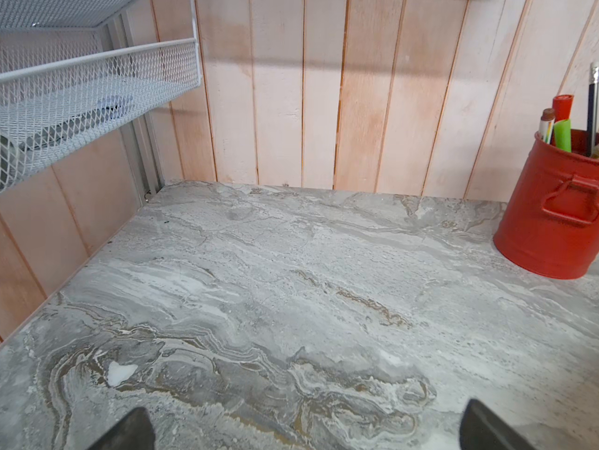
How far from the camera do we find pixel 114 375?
0.226 metres

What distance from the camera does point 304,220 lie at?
0.397 m

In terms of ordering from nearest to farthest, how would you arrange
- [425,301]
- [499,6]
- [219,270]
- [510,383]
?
[510,383], [425,301], [219,270], [499,6]

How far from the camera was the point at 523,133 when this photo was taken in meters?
0.401

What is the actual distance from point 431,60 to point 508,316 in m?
0.283

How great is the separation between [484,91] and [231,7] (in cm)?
31.9

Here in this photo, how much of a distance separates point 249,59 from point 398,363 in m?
0.366

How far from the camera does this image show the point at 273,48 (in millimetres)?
396

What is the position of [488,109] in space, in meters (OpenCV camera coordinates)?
(0.238, -0.135, 0.394)

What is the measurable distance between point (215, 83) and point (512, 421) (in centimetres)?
44.7

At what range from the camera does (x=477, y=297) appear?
0.287 metres

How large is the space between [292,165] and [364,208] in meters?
0.120

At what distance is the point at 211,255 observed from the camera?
336mm

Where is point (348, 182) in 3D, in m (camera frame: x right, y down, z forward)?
(0.072, -0.057, 0.459)

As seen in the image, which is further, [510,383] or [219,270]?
[219,270]

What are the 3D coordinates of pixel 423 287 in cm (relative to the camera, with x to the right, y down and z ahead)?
(12.0, 5.7, 29.8)

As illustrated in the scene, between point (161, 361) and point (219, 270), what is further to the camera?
point (219, 270)

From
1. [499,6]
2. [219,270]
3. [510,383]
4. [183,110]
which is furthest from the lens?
[183,110]

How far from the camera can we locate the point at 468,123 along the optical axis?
40.4cm

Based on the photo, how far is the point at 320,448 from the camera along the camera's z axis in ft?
0.613

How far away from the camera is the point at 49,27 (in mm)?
308

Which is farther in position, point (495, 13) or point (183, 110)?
point (183, 110)

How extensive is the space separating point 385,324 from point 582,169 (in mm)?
201
